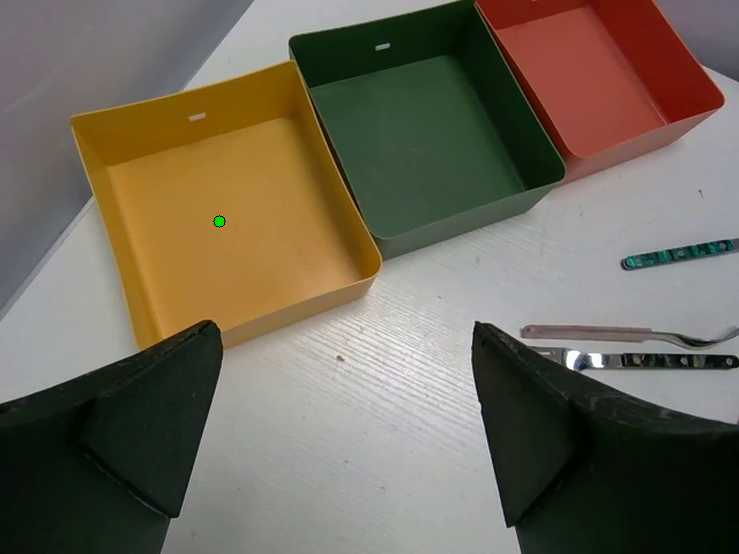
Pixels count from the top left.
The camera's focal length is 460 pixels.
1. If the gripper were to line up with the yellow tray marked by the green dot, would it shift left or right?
left
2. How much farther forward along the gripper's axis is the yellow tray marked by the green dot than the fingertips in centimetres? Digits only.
20.9
